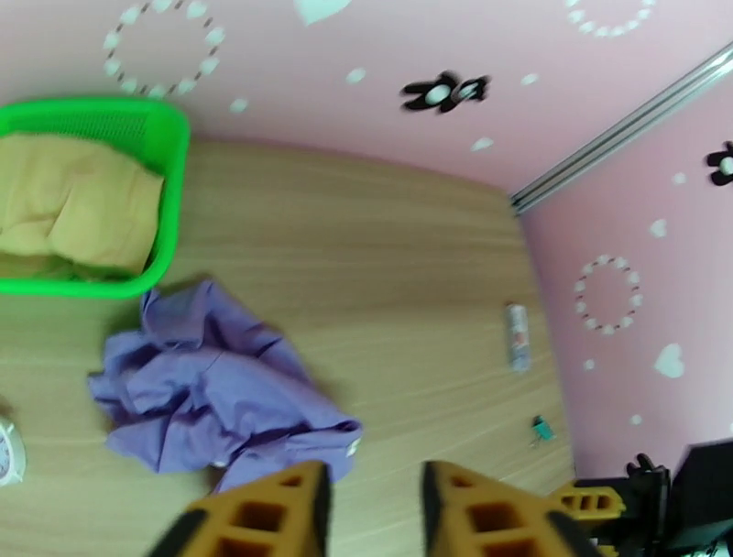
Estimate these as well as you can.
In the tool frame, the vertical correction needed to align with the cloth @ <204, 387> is 7.1 in down.
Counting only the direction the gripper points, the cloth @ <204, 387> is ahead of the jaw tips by 8.7 in.
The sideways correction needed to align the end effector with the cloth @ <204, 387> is 7.0 in left.
